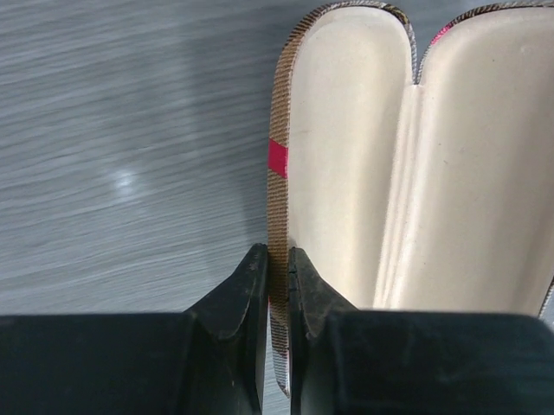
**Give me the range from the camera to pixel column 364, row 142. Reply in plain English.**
Close to 167 millimetres.

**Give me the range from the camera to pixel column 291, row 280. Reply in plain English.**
Close to 104 millimetres.

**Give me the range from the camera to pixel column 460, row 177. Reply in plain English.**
Close to 189 millimetres.

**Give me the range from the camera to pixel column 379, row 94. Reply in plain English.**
Close to 158 millimetres.

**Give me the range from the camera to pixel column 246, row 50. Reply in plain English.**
Close to 159 millimetres.

